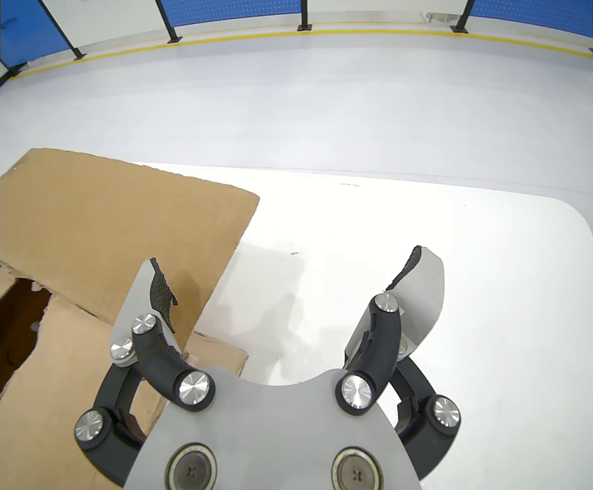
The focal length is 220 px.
Can you see whether the spot at (296, 210) or the spot at (442, 66) is farther from the camera?
A. the spot at (296, 210)
B. the spot at (442, 66)
Answer: B.
I'd like to know which is nearer the camera: the spot at (520, 280) or the spot at (187, 10).
A. the spot at (520, 280)
B. the spot at (187, 10)
Answer: A.
Depth estimate for the spot at (315, 16), please.
A. 0.7 ft
B. 1.5 ft
C. 6.4 ft
D. 3.1 ft
Answer: C.
